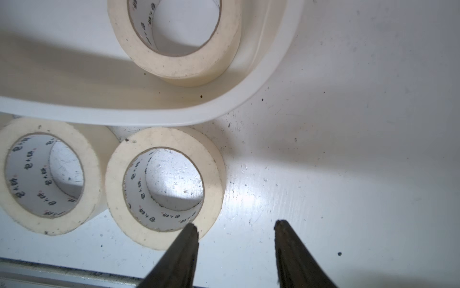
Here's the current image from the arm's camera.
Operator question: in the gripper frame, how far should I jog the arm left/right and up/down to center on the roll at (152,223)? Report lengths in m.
0.084 meters to the left; 0.058 meters down
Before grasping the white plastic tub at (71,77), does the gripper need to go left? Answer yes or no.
Yes
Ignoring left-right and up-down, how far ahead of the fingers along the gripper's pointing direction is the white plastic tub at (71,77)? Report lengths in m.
0.126 meters
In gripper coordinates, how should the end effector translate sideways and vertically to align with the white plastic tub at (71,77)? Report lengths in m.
0.181 meters to the left; 0.067 meters up
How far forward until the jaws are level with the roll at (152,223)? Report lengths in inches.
2.0 inches
